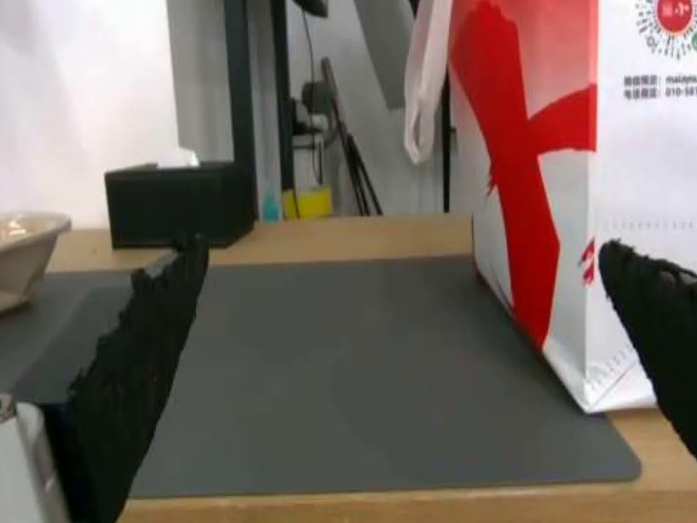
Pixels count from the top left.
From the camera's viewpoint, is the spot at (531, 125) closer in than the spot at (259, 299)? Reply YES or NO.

YES.

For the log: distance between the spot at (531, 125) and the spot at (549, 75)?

2.6 cm.

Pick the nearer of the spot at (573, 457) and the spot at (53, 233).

The spot at (573, 457).

